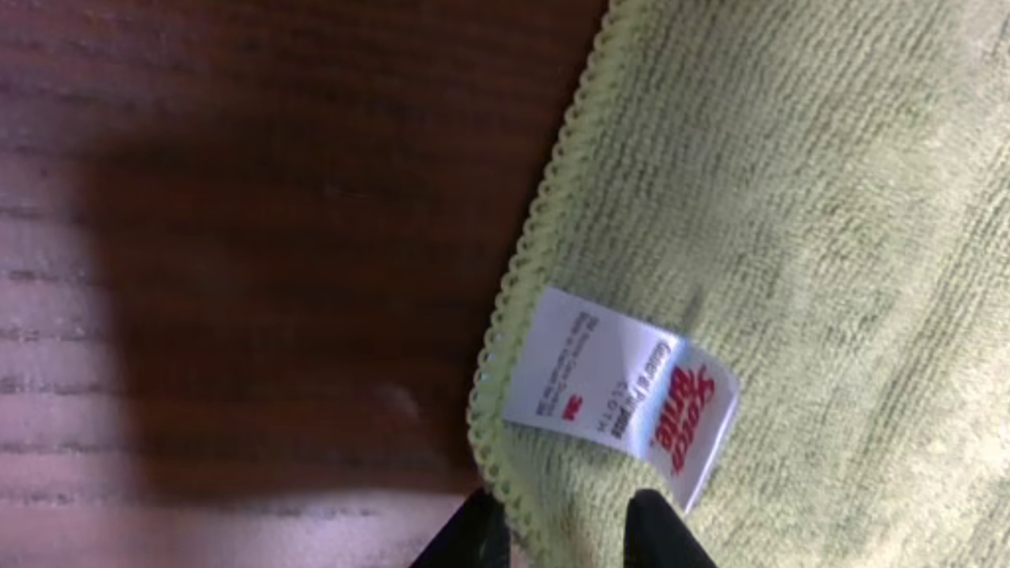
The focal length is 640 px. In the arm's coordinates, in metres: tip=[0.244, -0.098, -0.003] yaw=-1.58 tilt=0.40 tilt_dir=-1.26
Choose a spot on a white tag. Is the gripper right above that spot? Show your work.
White tag: at (618, 385)
Where the gripper would land: (536, 488)
Error right in the picture ≈ 0.015 m
Error up in the picture ≈ 0.015 m
Picture right, in the arm's axes = (cos(yaw), sin(yaw)) = (cos(-1.58), sin(-1.58)) = (-0.009, -1.000)
Picture up, in the arm's axes = (-sin(yaw), cos(yaw)) = (1.000, -0.009)
Move = error right × picture right + error up × picture up = 0.015 × (-0.009, -1.000) + 0.015 × (1.000, -0.009) = (0.015, -0.015) m
Target = tip + move = (0.244, -0.098) + (0.015, -0.015) = (0.259, -0.113) m
Distance to move = √(0.015² + (-0.015)²) = 0.021 m
Lined up (within 0.02 m)? 0.021 ≥ 0.02, so no
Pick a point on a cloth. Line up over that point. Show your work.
Cloth: at (870, 154)
Where the gripper would land: (536, 488)
Error right in the picture ≈ 0.061 m
Error up in the picture ≈ 0.051 m
Picture right, in the arm's axes = (cos(yaw), sin(yaw)) = (cos(-1.58), sin(-1.58)) = (-0.009, -1.000)
Picture up, in the arm's axes = (-sin(yaw), cos(yaw)) = (1.000, -0.009)
Move = error right × picture right + error up × picture up = 0.061 × (-0.009, -1.000) + 0.051 × (1.000, -0.009) = (0.050, -0.061) m
Target = tip + move = (0.244, -0.098) + (0.050, -0.061) = (0.294, -0.159) m
Distance to move = √(0.050² + (-0.061)²) = 0.079 m
Lined up before the move (within 0.02 m)? 0.079 ≥ 0.02, so no
